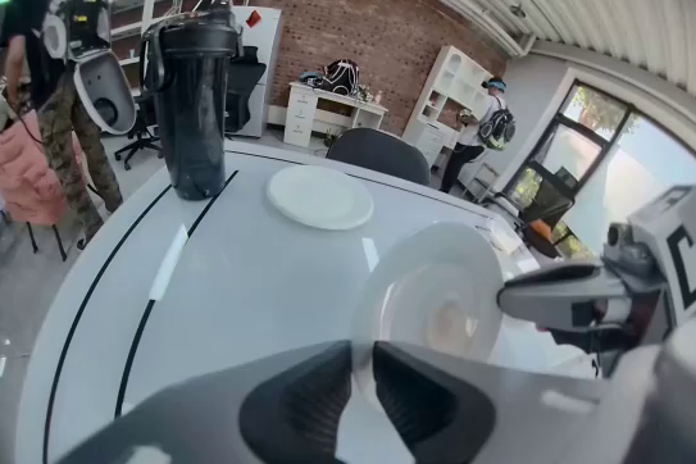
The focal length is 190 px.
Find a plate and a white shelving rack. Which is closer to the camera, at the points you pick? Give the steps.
Plate: at (318, 196), depth ≈ 27.3 cm
White shelving rack: at (454, 78), depth ≈ 201.0 cm
Depths: 27.3 < 201.0
Answer: plate
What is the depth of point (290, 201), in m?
0.24
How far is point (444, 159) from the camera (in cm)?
312.7
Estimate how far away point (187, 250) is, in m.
0.15
